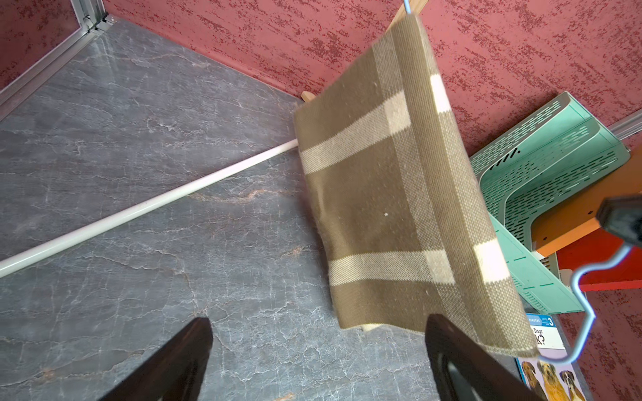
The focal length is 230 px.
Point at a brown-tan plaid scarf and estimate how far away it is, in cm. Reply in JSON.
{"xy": [415, 258], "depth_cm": 22.7}
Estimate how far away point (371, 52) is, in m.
0.23
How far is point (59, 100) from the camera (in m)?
0.31
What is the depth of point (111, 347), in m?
0.22
